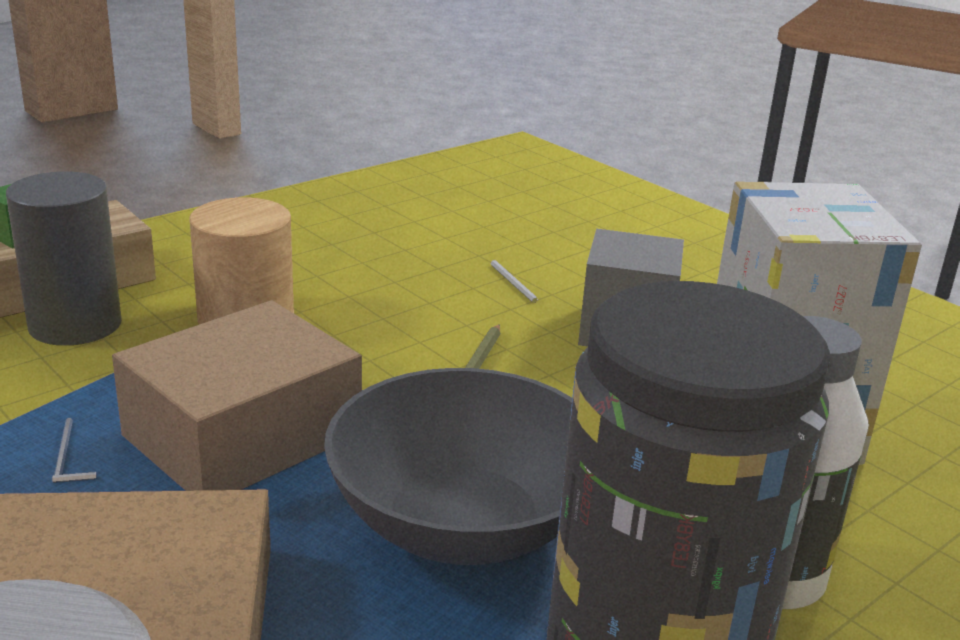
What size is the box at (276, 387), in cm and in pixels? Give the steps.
Physical size ≈ 11.9 cm
Endpoints: (126, 438), (361, 359)
Size in the image = sqrt((361 - 126)^2 + (438 - 359)^2) = 248 px
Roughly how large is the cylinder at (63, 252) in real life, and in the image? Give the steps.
Physical size ≈ 9.6 cm
Endpoints: (53, 172), (75, 344)
Size in the image = sqrt((75 - 53)^2 + (344 - 172)^2) = 173 px
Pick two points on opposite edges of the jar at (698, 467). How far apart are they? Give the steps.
Physical size ≈ 7.9 cm
Endpoints: (566, 454), (812, 480)
Size in the image = sqrt((812 - 566)^2 + (480 - 454)^2) = 247 px
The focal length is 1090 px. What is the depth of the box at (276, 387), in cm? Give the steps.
Distance from the camera = focal length * physical size / size in the image = 1090 * 11.9 / 248 = 52.3 cm
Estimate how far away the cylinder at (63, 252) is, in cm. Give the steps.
Distance from the camera = focal length * physical size / size in the image = 1090 * 9.6 / 173 = 60.5 cm
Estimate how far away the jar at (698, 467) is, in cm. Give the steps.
Distance from the camera = focal length * physical size / size in the image = 1090 * 7.9 / 247 = 34.9 cm
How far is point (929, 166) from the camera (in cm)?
283.0
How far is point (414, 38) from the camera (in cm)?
374.1
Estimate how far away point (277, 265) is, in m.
0.615
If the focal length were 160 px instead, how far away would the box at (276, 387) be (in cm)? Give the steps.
Distance from the camera = focal length * physical size / size in the image = 160 * 11.9 / 248 = 7.7 cm
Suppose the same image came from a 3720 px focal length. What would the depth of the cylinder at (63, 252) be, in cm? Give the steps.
Distance from the camera = focal length * physical size / size in the image = 3720 * 9.6 / 173 = 206.4 cm
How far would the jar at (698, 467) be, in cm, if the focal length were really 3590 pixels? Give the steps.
Distance from the camera = focal length * physical size / size in the image = 3590 * 7.9 / 247 = 114.8 cm
